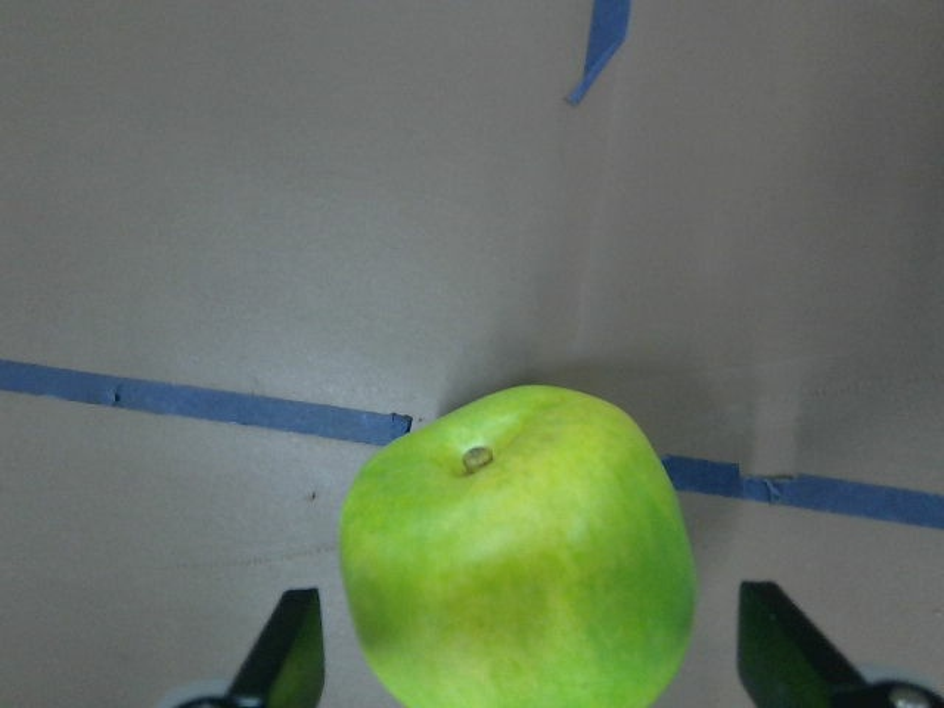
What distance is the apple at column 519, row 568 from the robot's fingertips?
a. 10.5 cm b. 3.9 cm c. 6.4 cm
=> b.
